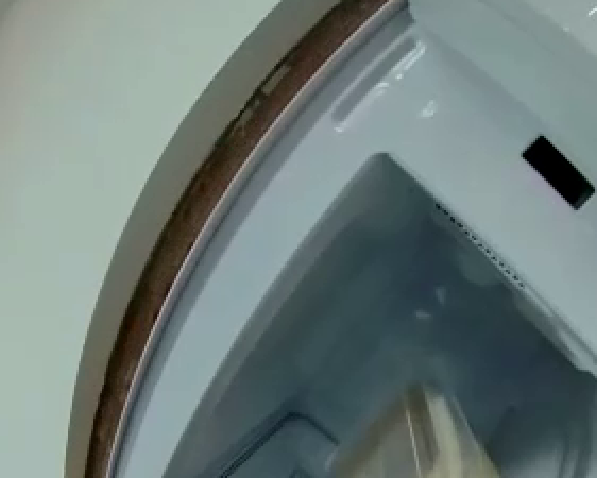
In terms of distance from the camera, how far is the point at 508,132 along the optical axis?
3.32 inches

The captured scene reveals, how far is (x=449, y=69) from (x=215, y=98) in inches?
22.88

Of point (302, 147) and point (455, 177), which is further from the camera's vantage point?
point (302, 147)

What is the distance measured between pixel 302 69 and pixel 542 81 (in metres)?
0.658

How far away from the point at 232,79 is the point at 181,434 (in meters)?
0.592

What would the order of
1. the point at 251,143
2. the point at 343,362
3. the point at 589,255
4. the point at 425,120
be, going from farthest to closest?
the point at 251,143
the point at 343,362
the point at 425,120
the point at 589,255

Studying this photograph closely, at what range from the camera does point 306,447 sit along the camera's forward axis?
0.355 m

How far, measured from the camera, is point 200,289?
0.428 feet

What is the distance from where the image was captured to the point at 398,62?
0.102 m

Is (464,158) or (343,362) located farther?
(343,362)

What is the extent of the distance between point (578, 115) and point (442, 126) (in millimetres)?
39

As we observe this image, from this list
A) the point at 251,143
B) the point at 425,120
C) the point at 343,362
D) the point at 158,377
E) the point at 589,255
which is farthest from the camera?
the point at 251,143

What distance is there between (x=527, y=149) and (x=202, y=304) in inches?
4.89

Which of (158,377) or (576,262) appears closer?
(576,262)

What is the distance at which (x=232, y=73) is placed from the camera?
595mm

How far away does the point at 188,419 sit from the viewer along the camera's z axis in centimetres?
13.6

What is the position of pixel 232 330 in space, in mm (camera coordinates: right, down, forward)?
(-26, 33, 124)

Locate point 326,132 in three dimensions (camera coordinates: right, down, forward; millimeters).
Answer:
(8, -34, 111)

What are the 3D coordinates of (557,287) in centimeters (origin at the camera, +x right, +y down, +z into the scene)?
(7.4, 1.0, 7.3)

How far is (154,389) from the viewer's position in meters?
0.145

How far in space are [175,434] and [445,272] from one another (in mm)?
284

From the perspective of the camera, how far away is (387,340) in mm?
354

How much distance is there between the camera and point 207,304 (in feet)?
0.423
